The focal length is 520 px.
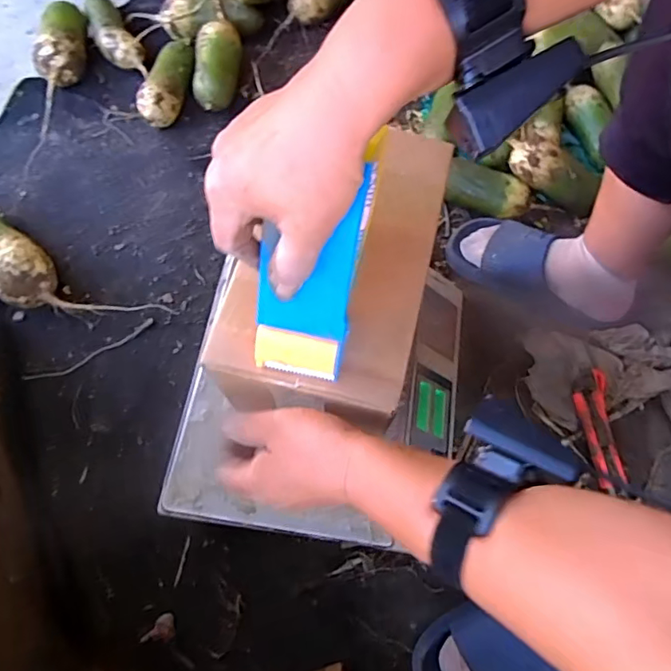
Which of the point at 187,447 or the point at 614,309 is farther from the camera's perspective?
the point at 614,309

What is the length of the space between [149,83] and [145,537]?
0.643 metres

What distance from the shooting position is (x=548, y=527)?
0.273 metres

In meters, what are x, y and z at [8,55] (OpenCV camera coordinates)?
(-0.558, -0.480, 0.899)

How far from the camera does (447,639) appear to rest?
0.564 metres

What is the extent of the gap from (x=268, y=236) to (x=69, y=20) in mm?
776

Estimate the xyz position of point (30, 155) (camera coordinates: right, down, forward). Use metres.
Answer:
(-0.454, -0.269, 0.789)

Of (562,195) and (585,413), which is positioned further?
(562,195)

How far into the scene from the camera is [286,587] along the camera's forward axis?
58.9 cm

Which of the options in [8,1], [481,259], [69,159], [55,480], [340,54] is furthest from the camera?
[8,1]

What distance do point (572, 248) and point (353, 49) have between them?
50.1cm

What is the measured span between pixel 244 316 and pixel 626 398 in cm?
52.1

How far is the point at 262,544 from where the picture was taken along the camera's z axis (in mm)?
605

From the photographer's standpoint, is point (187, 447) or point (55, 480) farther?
point (55, 480)

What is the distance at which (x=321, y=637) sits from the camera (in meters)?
0.576

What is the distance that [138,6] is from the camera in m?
0.931

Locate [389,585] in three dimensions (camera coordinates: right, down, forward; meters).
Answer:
(0.062, 0.280, 0.593)

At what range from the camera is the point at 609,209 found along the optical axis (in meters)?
0.590

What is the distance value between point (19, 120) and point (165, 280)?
1.214 feet

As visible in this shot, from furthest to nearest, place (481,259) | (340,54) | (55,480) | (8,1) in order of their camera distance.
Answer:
(8,1), (481,259), (55,480), (340,54)

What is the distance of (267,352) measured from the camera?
0.362m

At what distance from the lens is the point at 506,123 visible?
0.259 meters

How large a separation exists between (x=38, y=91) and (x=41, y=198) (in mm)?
195
